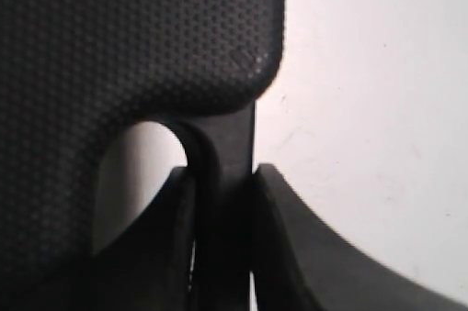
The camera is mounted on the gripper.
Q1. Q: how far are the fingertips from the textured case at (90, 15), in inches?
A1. About 2.6 in from the textured case at (90, 15).

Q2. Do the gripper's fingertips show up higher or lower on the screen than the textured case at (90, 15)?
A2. In the image, the gripper's fingertips appear lower than the textured case at (90, 15).

